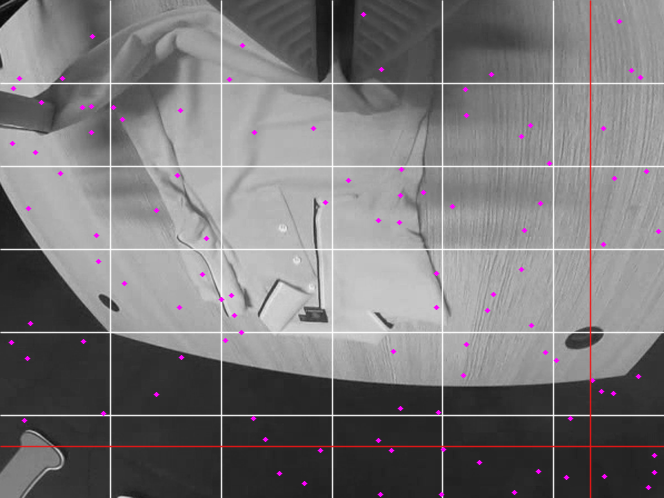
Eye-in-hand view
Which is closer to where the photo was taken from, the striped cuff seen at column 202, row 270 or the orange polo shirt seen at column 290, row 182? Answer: the orange polo shirt
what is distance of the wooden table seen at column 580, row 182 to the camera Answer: approximately 0.265 m
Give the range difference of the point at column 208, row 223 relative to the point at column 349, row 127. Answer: approximately 0.114 m
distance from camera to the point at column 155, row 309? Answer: approximately 0.592 m
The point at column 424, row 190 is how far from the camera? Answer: approximately 0.311 m
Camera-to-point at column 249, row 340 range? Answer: approximately 0.572 m
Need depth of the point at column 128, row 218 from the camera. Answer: approximately 0.430 m
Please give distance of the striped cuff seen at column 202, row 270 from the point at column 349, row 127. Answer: approximately 0.293 m
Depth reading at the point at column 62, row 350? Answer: approximately 0.621 m
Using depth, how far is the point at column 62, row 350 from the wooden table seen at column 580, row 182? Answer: approximately 0.986 m
